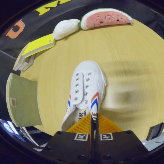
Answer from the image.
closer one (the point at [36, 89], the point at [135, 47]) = The point at [135, 47].
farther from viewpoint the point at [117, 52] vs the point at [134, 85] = The point at [117, 52].
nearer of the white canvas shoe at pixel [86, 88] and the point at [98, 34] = The white canvas shoe at pixel [86, 88].
